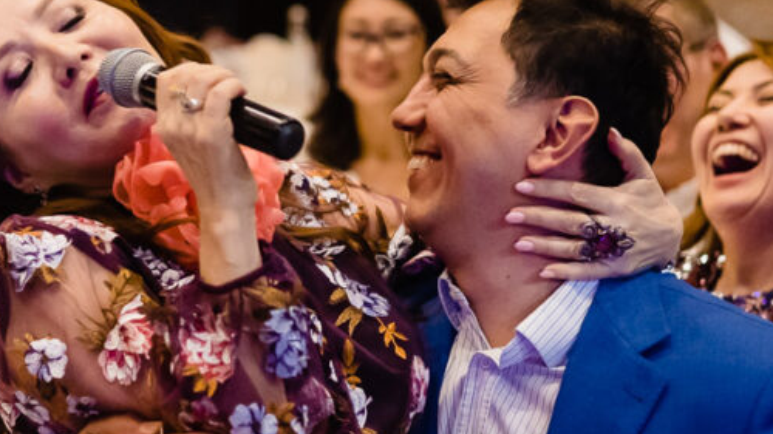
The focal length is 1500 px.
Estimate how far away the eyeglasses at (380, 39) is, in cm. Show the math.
Edge pixels: (339, 38), (422, 38)
Physical span ≈ 23.6 cm
Apparent span = 422 - 339 = 83 px
Distance = focal length × physical span / apparent span = 1500 × 23.6 / 83 = 426.5 cm
